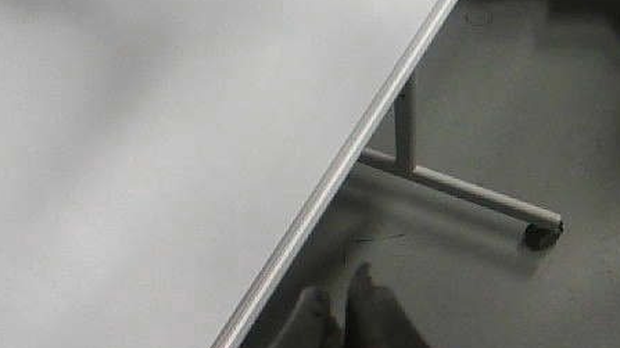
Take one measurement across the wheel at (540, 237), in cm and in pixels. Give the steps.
True size ≈ 6.6 cm
Opposite edges: (523, 237), (558, 237)
Size in the image = 558 - 523 = 35 px
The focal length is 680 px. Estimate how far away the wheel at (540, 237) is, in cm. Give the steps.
Depth = focal length × true size / size in the image = 680 × 6.6 / 35 = 128.2 cm
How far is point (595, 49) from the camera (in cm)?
168.1
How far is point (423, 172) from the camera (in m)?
1.359
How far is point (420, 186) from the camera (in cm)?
146.8
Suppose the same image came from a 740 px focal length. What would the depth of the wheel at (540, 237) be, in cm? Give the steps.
Depth = focal length × true size / size in the image = 740 × 6.6 / 35 = 139.5 cm
